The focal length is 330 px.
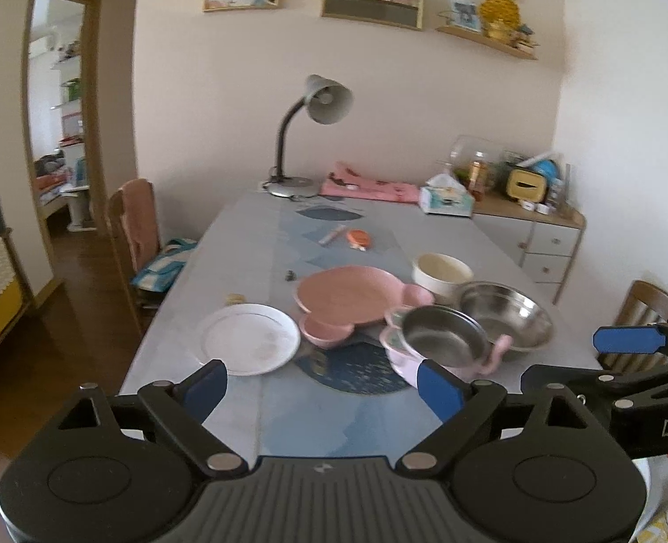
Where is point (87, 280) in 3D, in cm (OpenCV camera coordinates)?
(-169.1, 4.7, 182.3)

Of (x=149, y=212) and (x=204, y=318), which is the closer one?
(x=204, y=318)

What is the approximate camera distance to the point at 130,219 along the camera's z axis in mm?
1044

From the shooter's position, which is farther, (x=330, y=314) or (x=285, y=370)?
(x=330, y=314)

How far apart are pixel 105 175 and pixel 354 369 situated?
2811 mm

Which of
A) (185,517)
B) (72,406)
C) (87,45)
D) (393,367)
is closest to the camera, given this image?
(185,517)

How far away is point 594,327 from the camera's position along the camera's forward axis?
1.060 metres

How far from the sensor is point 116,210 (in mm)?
932

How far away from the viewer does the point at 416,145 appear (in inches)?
49.68

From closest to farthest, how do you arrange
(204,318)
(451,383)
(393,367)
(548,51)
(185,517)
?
(185,517) < (451,383) < (393,367) < (204,318) < (548,51)

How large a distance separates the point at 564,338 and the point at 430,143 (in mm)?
990

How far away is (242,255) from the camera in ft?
2.278

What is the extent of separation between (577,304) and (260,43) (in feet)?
5.484

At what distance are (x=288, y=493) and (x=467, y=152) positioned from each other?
4.365 feet

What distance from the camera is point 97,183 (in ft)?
7.295

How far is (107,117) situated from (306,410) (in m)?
2.798

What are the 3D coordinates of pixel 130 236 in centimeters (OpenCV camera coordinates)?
(-73.9, -13.5, 104.3)

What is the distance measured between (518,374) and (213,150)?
1.243 meters

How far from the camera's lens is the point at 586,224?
3.643ft

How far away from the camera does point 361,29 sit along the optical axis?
1.008 m

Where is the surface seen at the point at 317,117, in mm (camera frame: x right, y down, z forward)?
(-45, -448, 893)

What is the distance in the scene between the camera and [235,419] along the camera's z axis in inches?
13.72

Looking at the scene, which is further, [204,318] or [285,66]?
[285,66]
